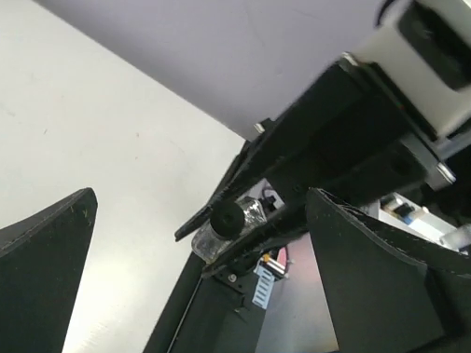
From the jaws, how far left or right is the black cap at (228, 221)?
right: 1.2 cm
